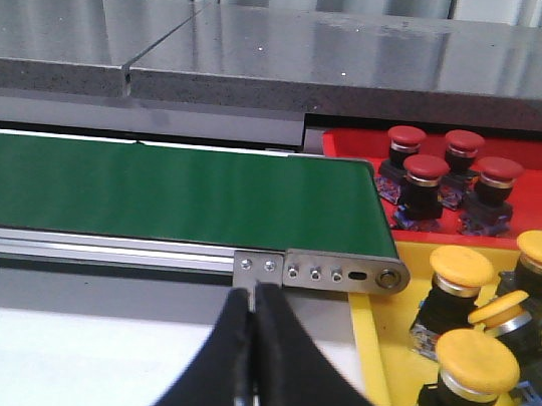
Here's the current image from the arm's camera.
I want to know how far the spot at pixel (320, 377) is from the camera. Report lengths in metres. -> 0.077 m
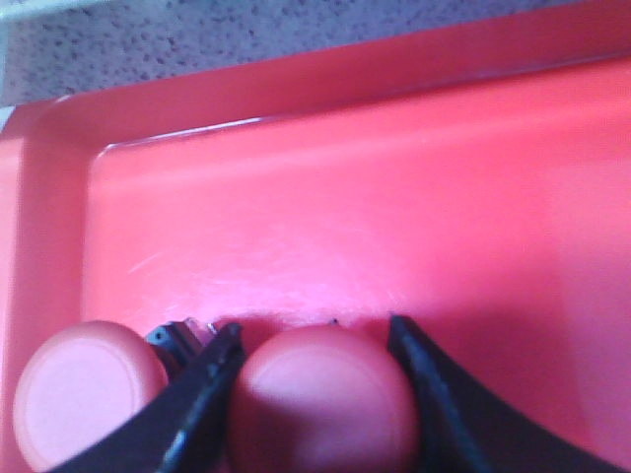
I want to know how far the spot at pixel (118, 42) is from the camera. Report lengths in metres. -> 0.148 m
